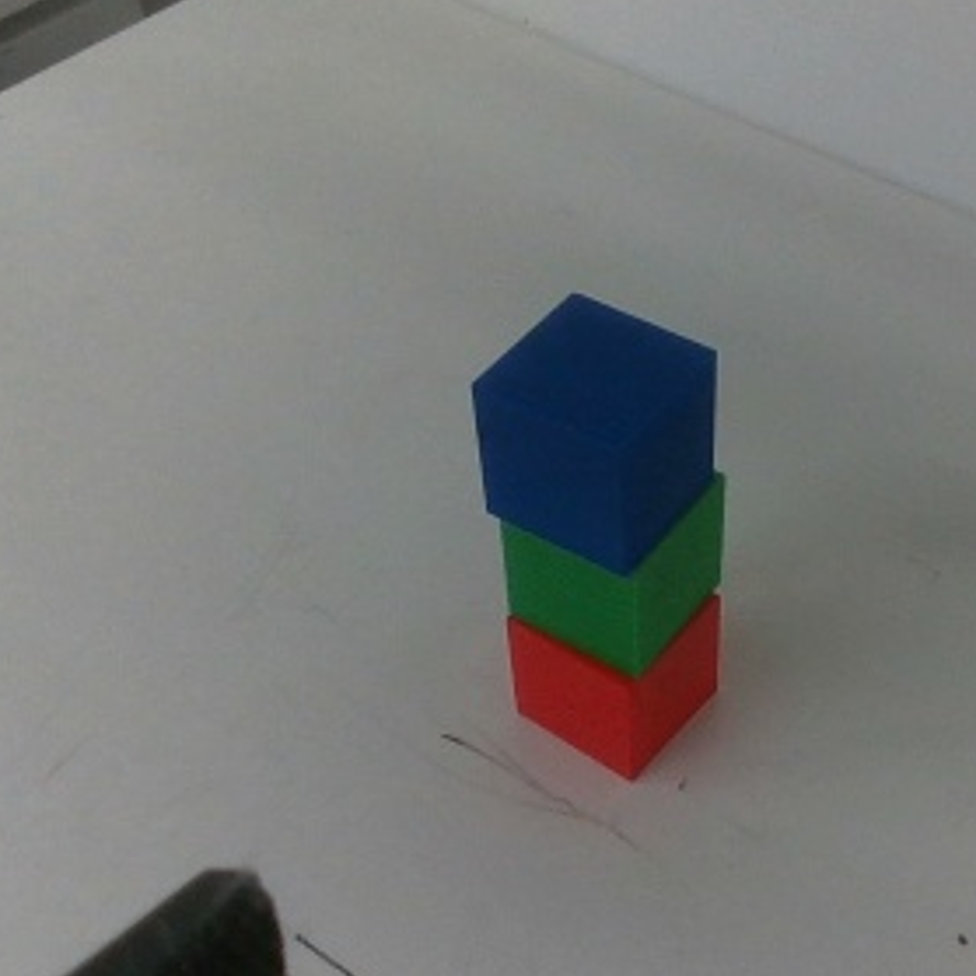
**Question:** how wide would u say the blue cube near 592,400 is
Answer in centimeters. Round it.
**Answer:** about 7 centimeters

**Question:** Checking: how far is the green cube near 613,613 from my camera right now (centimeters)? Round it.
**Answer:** about 47 centimeters

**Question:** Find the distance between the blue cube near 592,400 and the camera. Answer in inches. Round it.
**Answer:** about 17 inches

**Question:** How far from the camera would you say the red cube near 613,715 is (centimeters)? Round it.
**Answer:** about 51 centimeters

